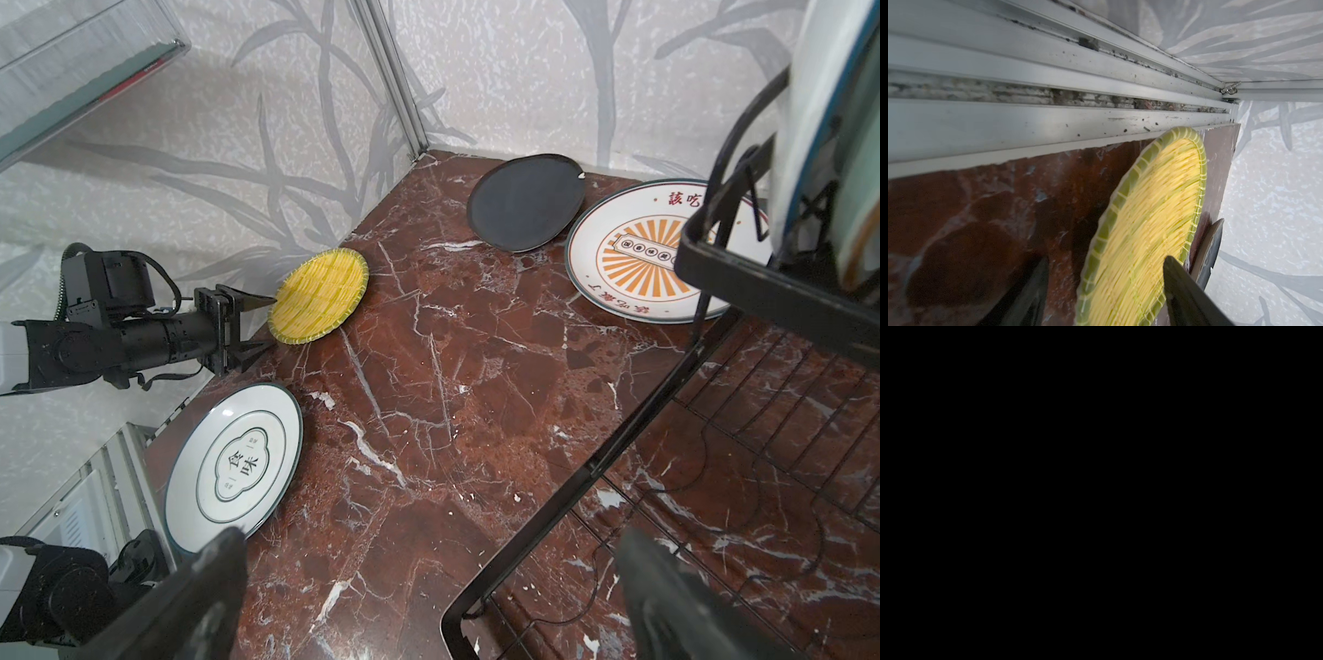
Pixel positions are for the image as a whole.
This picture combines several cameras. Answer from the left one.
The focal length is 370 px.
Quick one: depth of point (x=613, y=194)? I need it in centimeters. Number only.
48
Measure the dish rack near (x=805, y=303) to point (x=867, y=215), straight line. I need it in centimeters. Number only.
3
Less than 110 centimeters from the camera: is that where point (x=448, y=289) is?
Yes.
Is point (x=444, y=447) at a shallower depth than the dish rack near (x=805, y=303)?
No.
